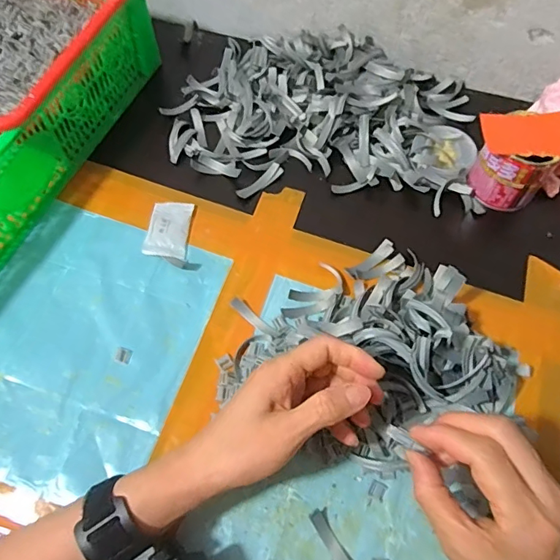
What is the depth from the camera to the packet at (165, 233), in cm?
47.5
